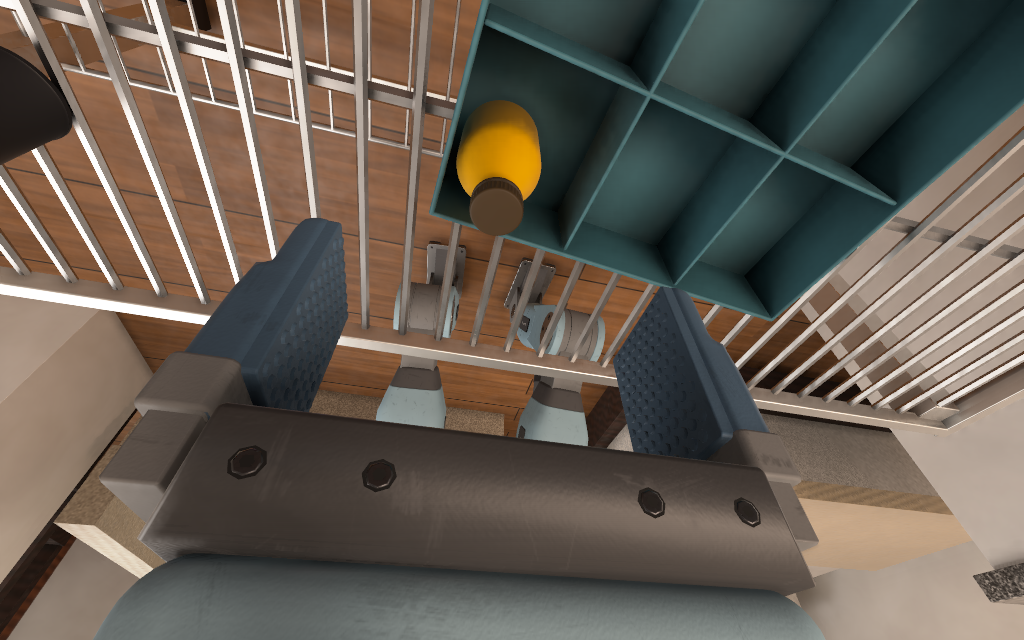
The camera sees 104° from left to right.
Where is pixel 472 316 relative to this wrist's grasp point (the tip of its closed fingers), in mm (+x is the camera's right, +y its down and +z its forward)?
(-148, -8, 1429)

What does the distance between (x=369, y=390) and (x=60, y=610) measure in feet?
7.917

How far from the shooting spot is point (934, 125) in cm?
22.9

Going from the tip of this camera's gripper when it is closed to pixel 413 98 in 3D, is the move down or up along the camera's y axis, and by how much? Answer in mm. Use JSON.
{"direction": "up", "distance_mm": 130}

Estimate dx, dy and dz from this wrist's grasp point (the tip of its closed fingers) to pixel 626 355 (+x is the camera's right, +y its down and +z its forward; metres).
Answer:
(0.044, 0.018, 0.008)

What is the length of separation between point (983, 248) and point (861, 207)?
173 mm

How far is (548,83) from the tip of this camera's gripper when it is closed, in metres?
0.170

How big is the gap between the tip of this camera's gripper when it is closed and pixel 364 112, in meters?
0.194

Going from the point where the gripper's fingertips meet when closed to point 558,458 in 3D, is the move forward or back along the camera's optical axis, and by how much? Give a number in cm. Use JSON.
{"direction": "back", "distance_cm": 6.4}

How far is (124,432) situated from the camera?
2172mm

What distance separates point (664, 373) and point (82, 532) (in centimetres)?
212.8

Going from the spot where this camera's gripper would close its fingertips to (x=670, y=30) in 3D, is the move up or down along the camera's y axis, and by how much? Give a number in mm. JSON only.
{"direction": "up", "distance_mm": 130}

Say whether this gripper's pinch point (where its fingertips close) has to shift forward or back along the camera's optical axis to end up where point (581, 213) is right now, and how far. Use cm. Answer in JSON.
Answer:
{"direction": "forward", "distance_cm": 11.3}

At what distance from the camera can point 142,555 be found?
163.3cm

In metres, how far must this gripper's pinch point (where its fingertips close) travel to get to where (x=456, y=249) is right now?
0.204

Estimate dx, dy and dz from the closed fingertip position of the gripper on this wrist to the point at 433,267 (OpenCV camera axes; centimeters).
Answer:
(-26.0, -17.1, 123.3)

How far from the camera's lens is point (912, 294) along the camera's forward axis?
1.126 m

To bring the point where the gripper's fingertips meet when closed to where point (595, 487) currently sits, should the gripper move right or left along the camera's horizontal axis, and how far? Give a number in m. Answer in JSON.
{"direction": "right", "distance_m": 0.018}

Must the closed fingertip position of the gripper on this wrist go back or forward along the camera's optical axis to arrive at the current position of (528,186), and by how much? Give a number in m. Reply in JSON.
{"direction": "forward", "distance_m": 0.087}

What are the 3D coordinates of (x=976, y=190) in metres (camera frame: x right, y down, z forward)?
(1.177, -0.328, 1.025)
